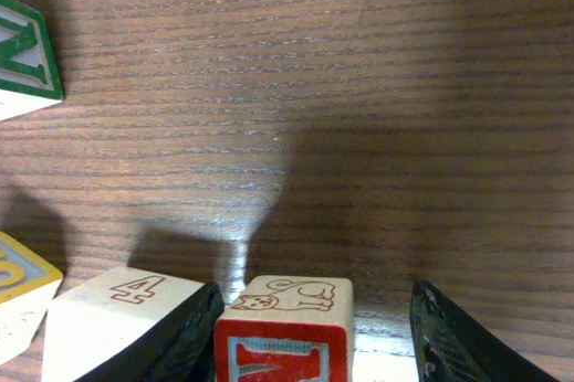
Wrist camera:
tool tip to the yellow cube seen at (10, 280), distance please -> I estimate 90 mm.
